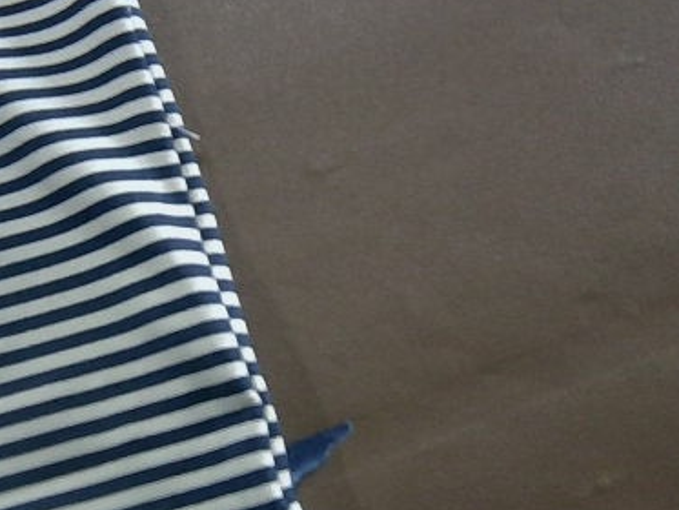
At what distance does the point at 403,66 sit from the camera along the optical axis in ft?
0.642

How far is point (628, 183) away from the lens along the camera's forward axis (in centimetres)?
18.9

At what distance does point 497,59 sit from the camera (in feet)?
0.645

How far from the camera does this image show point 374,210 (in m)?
0.187

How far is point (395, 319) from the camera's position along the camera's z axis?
0.591 ft

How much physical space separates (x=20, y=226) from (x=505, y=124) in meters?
0.110

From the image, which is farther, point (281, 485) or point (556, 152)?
point (556, 152)

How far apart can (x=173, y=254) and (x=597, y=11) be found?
0.368 ft

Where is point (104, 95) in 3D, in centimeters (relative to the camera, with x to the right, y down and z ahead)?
(-5.3, -3.6, 18.7)

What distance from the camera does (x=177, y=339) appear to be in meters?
0.170

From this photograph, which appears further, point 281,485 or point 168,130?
point 168,130

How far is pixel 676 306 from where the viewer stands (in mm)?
182

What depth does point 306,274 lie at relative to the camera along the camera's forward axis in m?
0.183

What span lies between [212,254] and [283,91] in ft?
0.140

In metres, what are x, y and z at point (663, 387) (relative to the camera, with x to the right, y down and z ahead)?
(0.066, 0.027, 0.178)

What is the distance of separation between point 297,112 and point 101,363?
71 millimetres

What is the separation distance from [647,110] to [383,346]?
0.079m

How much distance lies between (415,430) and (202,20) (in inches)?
4.17

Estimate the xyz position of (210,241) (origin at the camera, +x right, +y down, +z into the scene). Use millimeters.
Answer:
(-28, -3, 179)

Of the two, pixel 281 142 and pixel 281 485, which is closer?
pixel 281 485

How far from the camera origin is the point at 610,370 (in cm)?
17.8
